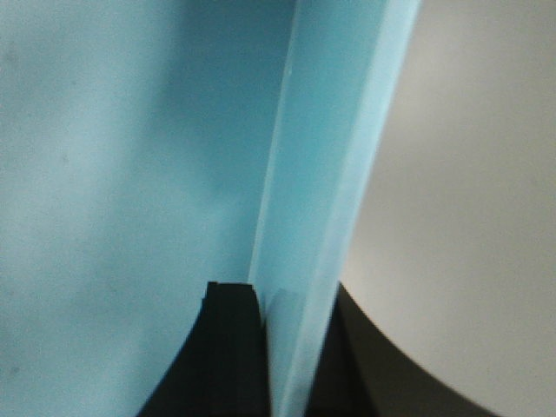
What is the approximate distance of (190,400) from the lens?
0.070m

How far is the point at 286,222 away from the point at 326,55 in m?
0.044

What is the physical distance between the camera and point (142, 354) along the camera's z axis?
0.665 ft

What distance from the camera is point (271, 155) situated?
0.596ft

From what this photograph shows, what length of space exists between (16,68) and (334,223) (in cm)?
14.4

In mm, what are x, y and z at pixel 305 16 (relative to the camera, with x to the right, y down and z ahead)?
(9, -60, 146)

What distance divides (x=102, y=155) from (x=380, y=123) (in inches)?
5.93

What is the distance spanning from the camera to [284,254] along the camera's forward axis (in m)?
0.106

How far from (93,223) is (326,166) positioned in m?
0.141

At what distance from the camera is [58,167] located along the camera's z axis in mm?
183

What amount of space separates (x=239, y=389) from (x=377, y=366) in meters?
0.024

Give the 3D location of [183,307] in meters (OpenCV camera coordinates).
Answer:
(-0.044, 0.054, 0.201)

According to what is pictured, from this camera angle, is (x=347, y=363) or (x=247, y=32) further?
(x=247, y=32)

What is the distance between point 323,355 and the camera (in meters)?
0.079

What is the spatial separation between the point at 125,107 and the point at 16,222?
6.6 cm

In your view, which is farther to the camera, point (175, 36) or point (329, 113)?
point (175, 36)

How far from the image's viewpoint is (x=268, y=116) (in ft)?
0.615

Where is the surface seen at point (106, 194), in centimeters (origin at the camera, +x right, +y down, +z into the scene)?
(-7.4, 0.0, 18.7)

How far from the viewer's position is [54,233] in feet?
0.614

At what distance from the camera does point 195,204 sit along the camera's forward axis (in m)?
0.193

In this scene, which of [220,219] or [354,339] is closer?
[354,339]
